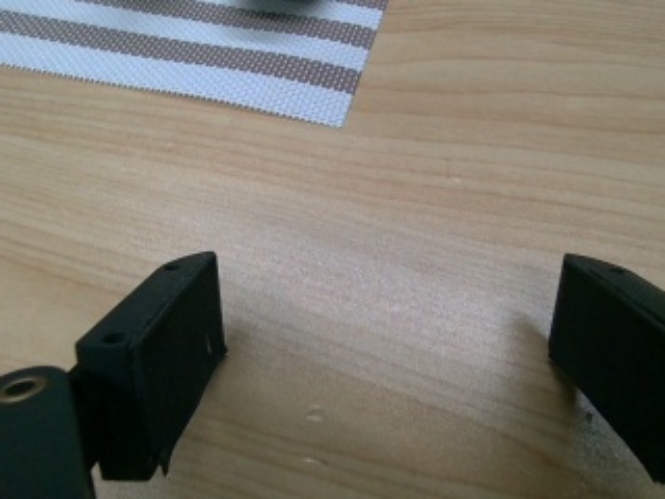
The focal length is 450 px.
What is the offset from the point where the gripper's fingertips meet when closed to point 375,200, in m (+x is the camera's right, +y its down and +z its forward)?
(-0.001, -0.022, 0.013)

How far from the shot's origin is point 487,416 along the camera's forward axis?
97 millimetres

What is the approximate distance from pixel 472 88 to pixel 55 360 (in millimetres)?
140

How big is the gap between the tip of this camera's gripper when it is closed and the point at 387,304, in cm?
0.5

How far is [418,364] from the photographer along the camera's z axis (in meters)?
0.103

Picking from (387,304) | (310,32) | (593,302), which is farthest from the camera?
(310,32)

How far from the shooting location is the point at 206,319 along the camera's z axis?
0.084 meters

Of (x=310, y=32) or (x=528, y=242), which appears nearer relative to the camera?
(x=528, y=242)

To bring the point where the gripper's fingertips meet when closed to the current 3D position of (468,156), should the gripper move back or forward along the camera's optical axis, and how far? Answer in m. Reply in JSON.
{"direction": "forward", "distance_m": 0.019}

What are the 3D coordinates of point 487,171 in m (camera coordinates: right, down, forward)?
(0.045, -0.023, 0.129)

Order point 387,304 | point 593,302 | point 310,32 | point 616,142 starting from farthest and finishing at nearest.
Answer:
point 310,32 > point 616,142 > point 387,304 > point 593,302

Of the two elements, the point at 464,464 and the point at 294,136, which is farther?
the point at 294,136

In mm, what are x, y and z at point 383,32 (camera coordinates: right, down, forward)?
(18, -77, 159)

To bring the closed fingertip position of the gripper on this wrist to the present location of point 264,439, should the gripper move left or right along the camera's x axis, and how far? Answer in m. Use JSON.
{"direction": "left", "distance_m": 0.027}

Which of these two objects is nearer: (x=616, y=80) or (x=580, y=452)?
(x=580, y=452)

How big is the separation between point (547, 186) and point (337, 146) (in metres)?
0.061

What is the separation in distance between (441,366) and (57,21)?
0.178 meters

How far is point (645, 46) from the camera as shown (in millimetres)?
154

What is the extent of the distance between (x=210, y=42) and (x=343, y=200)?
8.1 centimetres

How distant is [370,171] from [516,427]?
7.5 centimetres

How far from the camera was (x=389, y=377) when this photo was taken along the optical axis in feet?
0.334

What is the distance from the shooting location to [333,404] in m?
0.099

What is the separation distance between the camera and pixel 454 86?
146 millimetres

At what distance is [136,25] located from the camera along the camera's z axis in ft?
0.537

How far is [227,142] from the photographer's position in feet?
0.447

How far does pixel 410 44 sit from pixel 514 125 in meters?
0.048

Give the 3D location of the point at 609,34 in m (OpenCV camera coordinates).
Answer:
(0.099, -0.077, 0.157)
